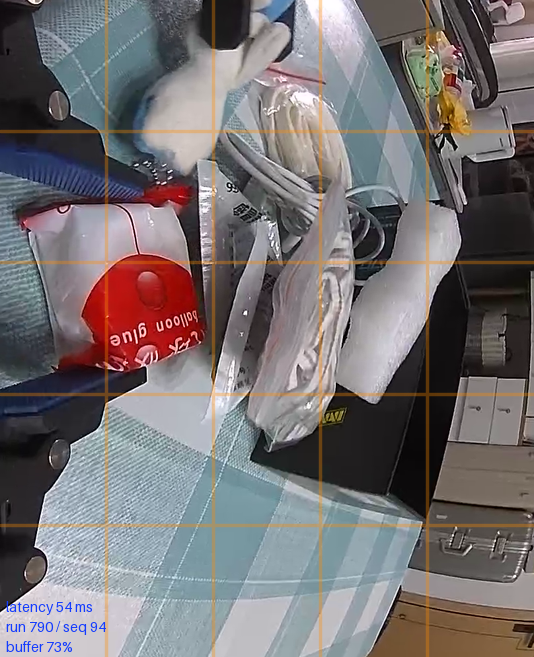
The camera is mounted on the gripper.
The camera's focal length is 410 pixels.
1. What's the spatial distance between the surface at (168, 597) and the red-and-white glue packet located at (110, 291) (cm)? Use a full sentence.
The surface at (168, 597) and the red-and-white glue packet located at (110, 291) sit about 15 centimetres from each other.
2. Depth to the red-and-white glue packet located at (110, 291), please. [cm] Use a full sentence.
Looking through the camera, the red-and-white glue packet located at (110, 291) is about 11 centimetres away.
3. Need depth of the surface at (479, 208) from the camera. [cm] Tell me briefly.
The surface at (479, 208) is at a depth of 227 centimetres.
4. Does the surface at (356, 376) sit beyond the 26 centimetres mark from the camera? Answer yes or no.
No.
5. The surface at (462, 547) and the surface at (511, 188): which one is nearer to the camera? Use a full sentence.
Of the surface at (462, 547) and the surface at (511, 188), the camera is closer to the surface at (462, 547).
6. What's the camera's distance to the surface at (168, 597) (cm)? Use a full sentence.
From the lens, the surface at (168, 597) is about 16 centimetres away.
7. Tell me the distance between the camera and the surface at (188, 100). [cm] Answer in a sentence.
The camera's distance to the surface at (188, 100) comes out to 12 centimetres.
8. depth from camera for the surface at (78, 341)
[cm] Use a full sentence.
From the viewpoint of this photo, the surface at (78, 341) is 11 centimetres away.
